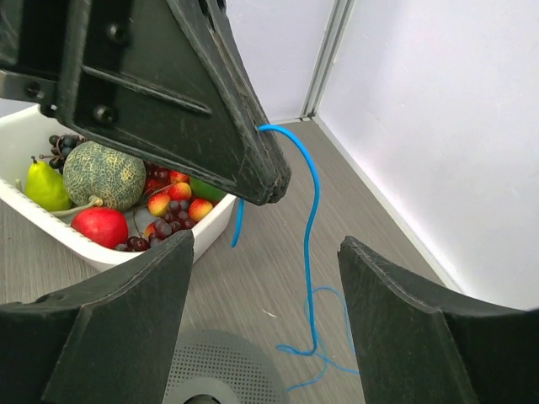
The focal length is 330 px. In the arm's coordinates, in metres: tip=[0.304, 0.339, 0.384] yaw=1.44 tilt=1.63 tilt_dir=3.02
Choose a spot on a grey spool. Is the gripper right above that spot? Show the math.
Grey spool: pixel (217, 365)
Where the gripper would land: (264, 241)
Offset right in the picture ≈ 0.000 m
Offset up in the picture ≈ 0.034 m (measured parallel to the ground, though from here the point appears below the landing spot)
Picture right, in the arm's axes = (cos(yaw), sin(yaw)) = (cos(1.44), sin(1.44)) = (0.130, 0.991)
Picture up, in the arm's axes = (-sin(yaw), cos(yaw)) = (-0.991, 0.130)
Move = offset right × picture right + offset up × picture up = 0.000 × (0.130, 0.991) + 0.034 × (-0.991, 0.130) = (-0.034, 0.004) m
New position = tip + move = (0.304, 0.339) + (-0.034, 0.004) = (0.270, 0.343) m
Distance to move = √((-0.034)² + 0.004²) = 0.034 m
Lined up (within 0.02 m)? 0.034 ≥ 0.02, so no
